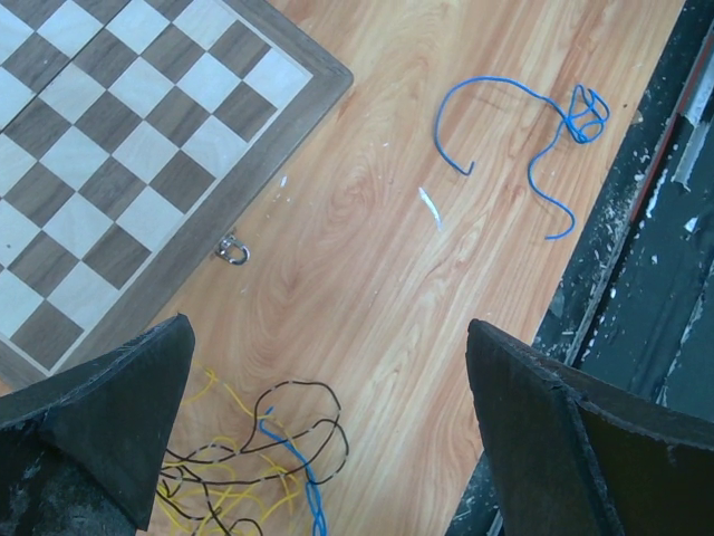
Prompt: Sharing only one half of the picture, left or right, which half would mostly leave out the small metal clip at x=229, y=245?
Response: right

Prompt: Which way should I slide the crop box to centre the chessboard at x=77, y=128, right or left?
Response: left

